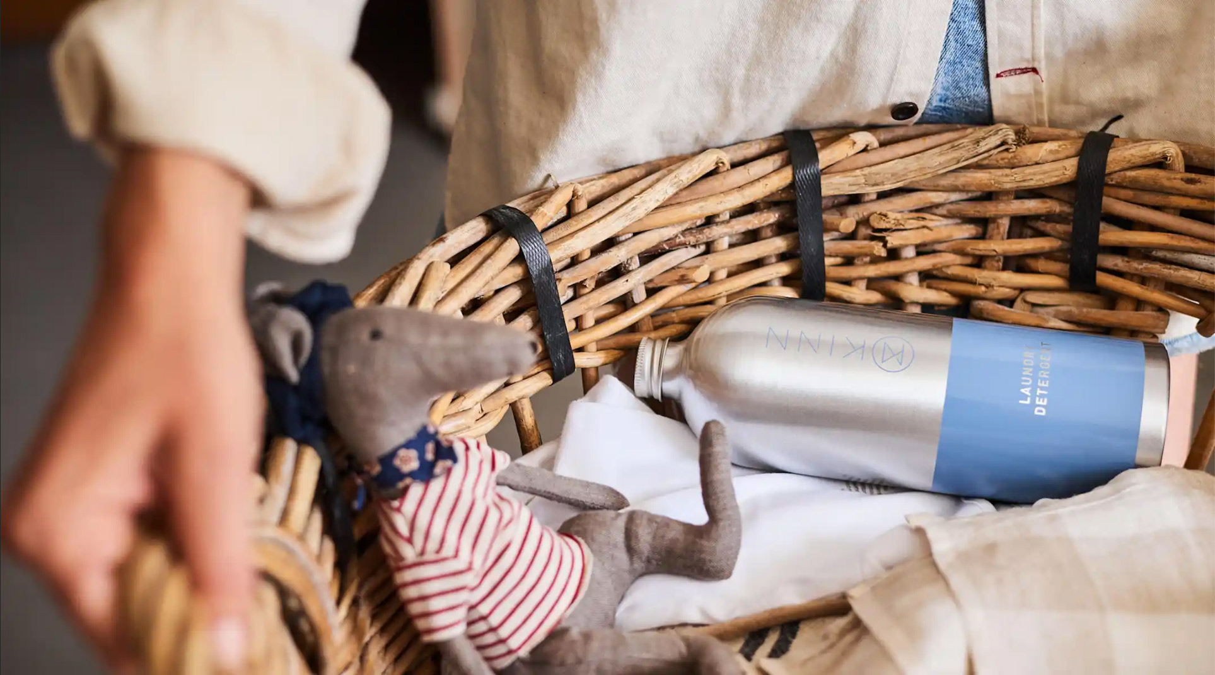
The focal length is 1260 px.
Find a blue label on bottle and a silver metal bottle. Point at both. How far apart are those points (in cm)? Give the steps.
Blue label on bottle: pixel (1036, 411), depth ≈ 58.6 cm
Silver metal bottle: pixel (915, 395), depth ≈ 58.9 cm
Gap across the image ≈ 5.6 cm
Depth gap = 58.9 - 58.6 = 0.3 cm
Total distance = √(gap across the image² + depth gap²) = √(5.6² + 0.3²) = 5.6 cm
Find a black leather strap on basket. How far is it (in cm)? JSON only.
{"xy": [540, 286], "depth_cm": 58.9}
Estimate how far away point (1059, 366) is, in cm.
59.4
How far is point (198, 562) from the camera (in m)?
0.331
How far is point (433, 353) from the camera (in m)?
0.451
